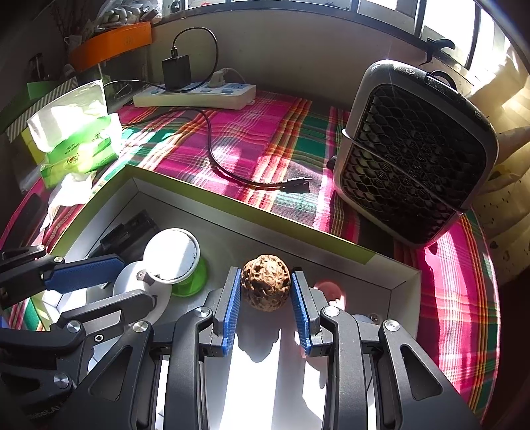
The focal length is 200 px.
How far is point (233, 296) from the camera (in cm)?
9.1
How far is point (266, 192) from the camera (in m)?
0.176
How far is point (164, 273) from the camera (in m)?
0.096
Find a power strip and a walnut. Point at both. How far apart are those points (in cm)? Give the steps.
Power strip: pixel (229, 96), depth ≈ 26.8 cm
Walnut: pixel (265, 279), depth ≈ 10.2 cm
Offset in the image plane ≈ 23.0 cm
Depth offset = 26.8 - 10.2 = 16.6 cm
Total distance = √(offset in the image plane² + depth offset²) = √(23.0² + 16.6²) = 28.4 cm
